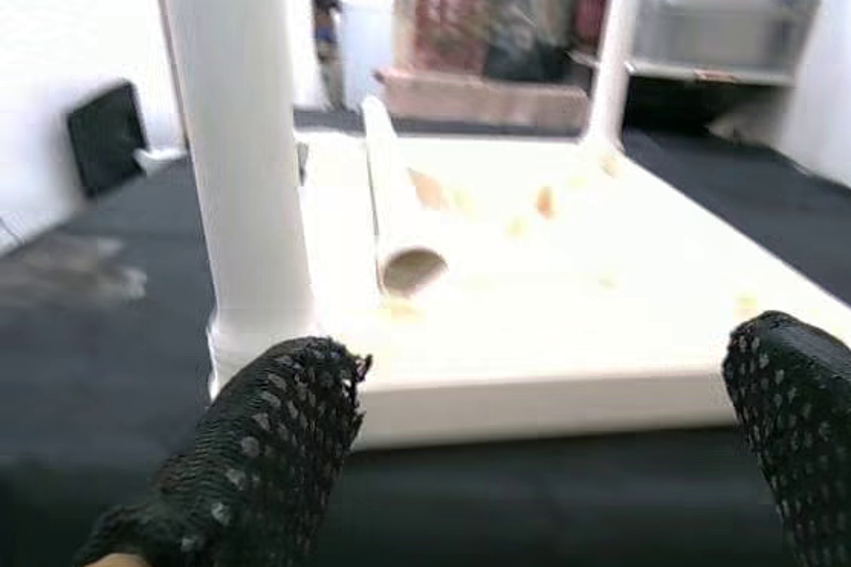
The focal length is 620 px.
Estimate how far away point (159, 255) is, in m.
0.475
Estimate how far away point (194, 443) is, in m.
0.067
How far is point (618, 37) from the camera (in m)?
0.646
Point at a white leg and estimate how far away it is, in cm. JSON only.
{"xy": [225, 12], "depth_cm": 16.9}
